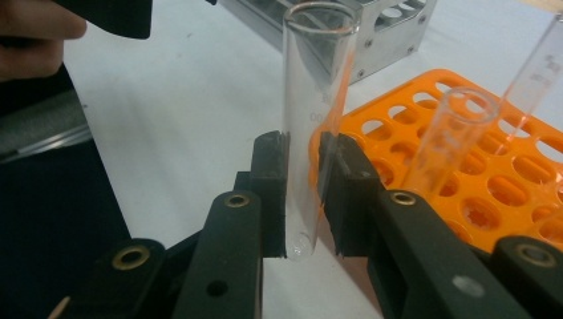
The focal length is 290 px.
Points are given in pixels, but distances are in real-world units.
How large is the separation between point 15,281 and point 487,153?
1.069ft

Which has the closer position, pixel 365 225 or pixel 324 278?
pixel 365 225

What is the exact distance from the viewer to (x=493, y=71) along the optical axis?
27.8cm

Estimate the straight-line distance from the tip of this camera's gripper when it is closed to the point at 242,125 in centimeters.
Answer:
14.2

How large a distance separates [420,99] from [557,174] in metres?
0.083

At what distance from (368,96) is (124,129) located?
216mm

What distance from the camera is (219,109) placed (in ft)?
0.838

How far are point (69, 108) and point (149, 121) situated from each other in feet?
3.961

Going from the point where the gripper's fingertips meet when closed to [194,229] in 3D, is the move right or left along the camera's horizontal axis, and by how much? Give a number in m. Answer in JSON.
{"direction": "left", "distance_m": 0.065}

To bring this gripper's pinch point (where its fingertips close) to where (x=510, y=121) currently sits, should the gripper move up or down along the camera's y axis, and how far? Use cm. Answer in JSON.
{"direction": "up", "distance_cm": 2.6}

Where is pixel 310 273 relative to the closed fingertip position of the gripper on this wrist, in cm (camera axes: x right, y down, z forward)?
(0.8, 6.0, 5.7)

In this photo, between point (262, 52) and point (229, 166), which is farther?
point (262, 52)

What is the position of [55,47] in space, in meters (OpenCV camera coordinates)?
(-0.125, -0.062, 0.158)

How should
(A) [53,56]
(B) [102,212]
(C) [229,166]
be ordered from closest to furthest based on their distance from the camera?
(A) [53,56]
(C) [229,166]
(B) [102,212]

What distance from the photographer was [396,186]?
5.76 inches

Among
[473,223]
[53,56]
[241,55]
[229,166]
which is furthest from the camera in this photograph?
[241,55]

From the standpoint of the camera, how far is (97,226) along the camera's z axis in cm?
23.3

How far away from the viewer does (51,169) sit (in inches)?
10.70

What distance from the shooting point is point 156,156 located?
0.742 feet

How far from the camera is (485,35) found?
12.45 inches

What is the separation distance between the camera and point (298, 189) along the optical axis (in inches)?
3.00

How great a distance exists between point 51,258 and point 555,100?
43.7 centimetres

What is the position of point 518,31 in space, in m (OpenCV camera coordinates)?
(0.264, -0.142, 0.319)

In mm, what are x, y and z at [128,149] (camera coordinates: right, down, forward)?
(-123, -8, 231)

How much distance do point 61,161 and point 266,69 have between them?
0.220m

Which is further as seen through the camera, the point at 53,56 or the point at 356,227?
the point at 53,56

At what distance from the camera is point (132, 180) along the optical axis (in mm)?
214
